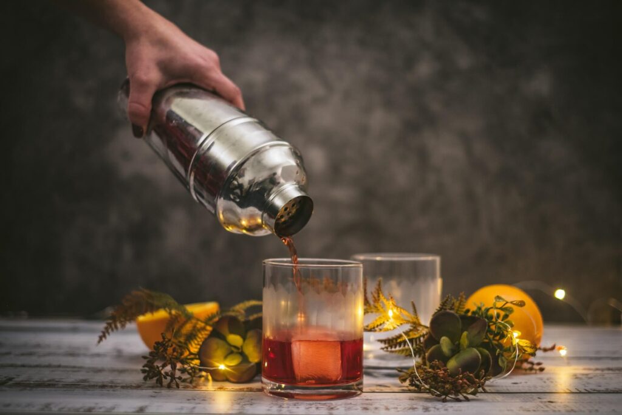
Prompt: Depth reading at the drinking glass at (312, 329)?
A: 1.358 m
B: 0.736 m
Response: B

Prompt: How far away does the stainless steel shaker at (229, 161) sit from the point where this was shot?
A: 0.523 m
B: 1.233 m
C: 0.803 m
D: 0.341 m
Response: C

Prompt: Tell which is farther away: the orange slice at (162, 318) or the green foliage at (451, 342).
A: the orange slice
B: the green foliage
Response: A

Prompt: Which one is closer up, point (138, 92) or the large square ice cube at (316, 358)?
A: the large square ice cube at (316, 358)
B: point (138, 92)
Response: A

